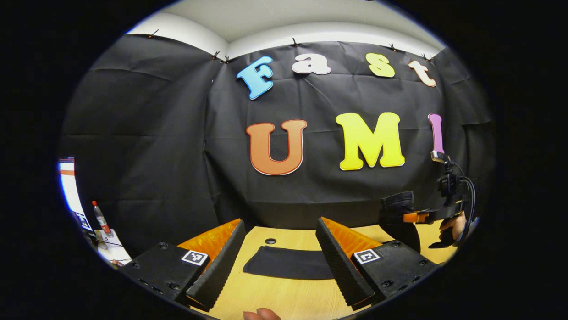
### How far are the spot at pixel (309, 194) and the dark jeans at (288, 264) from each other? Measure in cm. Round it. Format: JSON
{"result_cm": 36}

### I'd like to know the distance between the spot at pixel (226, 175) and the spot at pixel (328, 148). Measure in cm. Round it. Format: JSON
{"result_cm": 53}

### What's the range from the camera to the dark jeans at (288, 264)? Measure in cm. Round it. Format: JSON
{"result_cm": 36}

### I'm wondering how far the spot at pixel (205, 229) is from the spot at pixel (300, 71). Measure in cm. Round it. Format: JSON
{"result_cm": 112}

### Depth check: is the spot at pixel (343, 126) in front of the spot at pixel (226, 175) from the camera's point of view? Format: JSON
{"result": true}

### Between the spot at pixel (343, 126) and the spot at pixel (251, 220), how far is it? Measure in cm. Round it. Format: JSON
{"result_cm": 71}

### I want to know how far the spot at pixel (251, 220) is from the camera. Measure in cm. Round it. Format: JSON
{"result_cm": 73}

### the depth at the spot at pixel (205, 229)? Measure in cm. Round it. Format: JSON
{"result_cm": 66}

